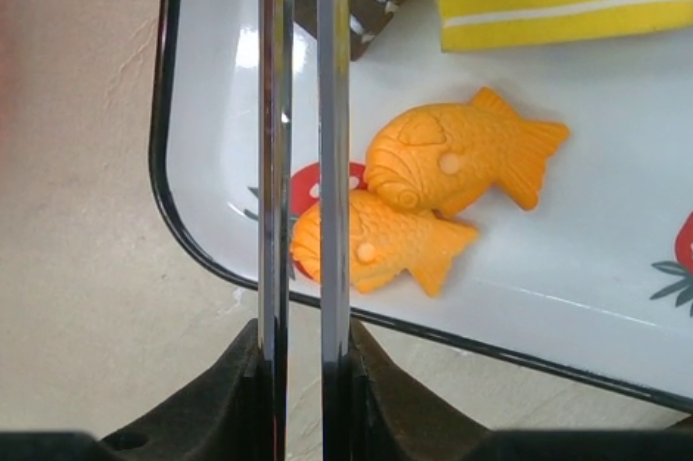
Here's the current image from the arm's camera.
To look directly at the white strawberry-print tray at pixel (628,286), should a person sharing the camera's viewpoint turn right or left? right
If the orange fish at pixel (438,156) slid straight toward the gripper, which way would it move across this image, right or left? left
